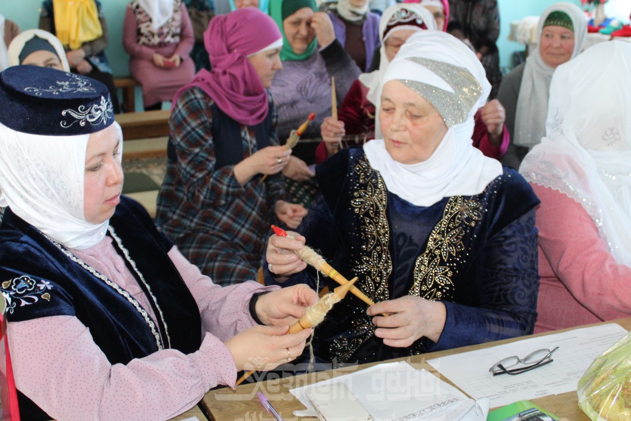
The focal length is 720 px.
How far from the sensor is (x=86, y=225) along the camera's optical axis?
1.49 metres

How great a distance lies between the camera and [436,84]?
194cm

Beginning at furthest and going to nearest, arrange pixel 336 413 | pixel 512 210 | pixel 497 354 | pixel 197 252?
pixel 197 252 > pixel 512 210 > pixel 497 354 > pixel 336 413

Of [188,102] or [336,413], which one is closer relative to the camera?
[336,413]

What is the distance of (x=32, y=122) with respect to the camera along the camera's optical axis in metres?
1.35

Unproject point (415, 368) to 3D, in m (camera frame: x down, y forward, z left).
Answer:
(0.32, 1.47, -0.20)

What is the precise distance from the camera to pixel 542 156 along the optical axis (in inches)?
86.9

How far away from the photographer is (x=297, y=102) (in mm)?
4173

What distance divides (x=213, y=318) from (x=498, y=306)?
0.72m

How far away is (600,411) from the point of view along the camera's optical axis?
4.18 ft

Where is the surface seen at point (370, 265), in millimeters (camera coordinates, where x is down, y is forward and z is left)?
(150, 1954, -149)

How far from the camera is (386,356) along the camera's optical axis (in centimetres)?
190

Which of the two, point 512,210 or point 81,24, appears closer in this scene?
point 512,210

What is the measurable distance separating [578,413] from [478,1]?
630 cm

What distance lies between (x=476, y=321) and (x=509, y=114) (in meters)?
2.40

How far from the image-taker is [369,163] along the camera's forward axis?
202 cm

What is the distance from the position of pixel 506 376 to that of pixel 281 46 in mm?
2102

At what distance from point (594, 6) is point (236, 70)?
6.63 meters

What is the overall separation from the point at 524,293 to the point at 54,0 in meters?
5.31

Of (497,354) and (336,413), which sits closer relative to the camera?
(336,413)

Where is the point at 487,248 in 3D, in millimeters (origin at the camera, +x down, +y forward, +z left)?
(97, 1875, -446)

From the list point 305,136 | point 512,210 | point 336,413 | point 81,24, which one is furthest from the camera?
point 81,24

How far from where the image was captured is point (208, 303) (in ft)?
5.83
